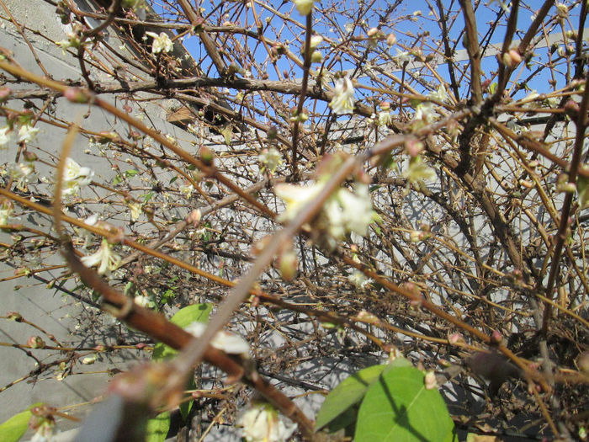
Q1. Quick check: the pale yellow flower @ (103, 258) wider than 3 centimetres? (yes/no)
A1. No.

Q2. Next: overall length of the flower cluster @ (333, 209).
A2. 3.2 centimetres.

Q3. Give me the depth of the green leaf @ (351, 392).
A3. 19.3 centimetres.

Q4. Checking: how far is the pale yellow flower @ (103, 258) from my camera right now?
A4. 19.3 centimetres.

